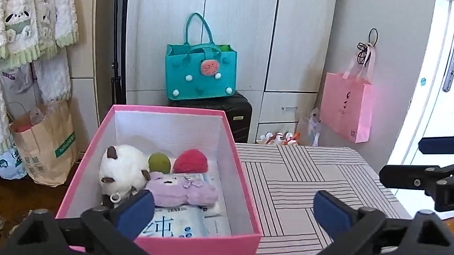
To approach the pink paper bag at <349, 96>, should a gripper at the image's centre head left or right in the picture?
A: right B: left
A
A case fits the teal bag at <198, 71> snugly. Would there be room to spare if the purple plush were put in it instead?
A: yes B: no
A
